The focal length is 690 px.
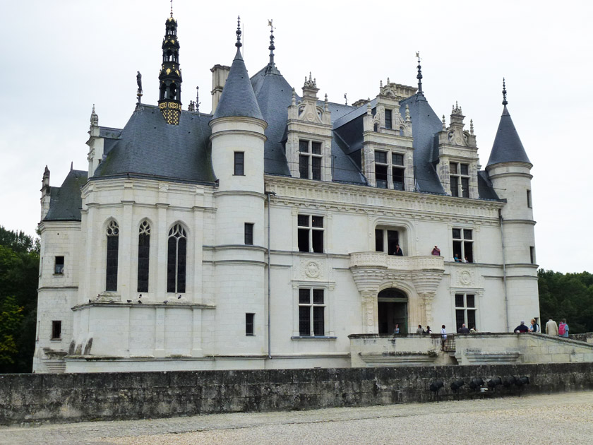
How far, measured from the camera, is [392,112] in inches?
1399

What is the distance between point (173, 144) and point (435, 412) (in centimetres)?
1918

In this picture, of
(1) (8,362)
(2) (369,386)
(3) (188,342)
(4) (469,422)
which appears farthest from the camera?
(1) (8,362)

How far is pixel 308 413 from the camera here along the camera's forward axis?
53.0 feet

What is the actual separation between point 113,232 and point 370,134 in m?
13.4

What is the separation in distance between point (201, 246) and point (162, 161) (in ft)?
13.9

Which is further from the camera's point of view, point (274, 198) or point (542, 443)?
point (274, 198)

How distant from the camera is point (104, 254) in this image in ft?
93.9

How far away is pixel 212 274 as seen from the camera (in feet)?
96.8

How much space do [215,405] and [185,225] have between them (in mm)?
14565

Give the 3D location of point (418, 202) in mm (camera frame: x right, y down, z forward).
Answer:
(6219, -1022, 35062)

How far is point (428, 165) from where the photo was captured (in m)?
37.2

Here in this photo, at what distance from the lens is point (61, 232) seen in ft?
110

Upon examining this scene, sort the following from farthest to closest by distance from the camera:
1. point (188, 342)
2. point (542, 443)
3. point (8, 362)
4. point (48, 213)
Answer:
point (8, 362), point (48, 213), point (188, 342), point (542, 443)

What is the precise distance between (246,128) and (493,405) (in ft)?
56.6

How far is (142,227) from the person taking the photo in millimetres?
29000

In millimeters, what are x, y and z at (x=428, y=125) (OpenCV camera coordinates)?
(7487, -5491, 39062)

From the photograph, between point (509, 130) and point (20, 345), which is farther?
point (20, 345)

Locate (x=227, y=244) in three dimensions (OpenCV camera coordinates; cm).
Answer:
(-294, 95, 2945)

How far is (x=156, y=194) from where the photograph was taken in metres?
29.2

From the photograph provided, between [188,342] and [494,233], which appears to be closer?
[188,342]

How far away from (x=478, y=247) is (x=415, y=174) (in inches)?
200

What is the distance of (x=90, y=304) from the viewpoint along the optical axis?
2756cm
